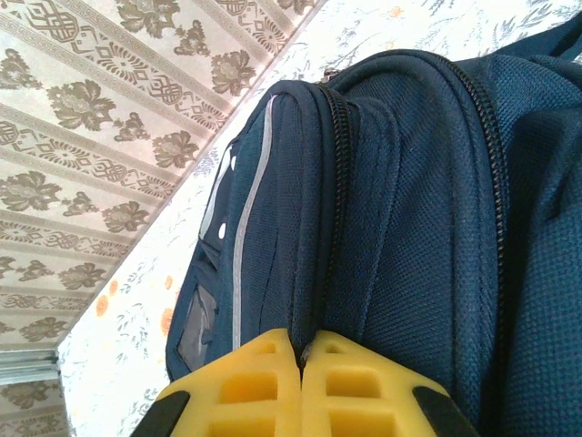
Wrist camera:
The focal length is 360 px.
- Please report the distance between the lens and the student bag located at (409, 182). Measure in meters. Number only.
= 0.096
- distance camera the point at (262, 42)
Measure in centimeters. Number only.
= 48.3
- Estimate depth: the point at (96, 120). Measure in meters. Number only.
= 0.444
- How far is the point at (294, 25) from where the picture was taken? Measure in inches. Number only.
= 19.3
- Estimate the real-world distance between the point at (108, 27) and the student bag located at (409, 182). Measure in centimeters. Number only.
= 42.2
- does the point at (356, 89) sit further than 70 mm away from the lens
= Yes
